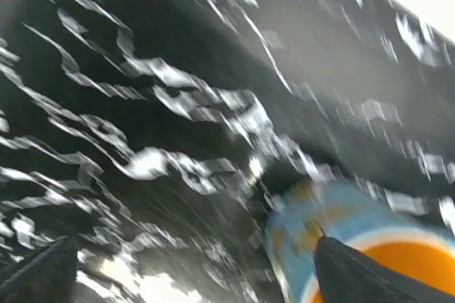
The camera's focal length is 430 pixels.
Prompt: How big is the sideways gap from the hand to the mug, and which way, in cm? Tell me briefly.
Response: Estimate: 7.6 cm right.

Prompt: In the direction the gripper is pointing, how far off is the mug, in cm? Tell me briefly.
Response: Still 6.5 cm.

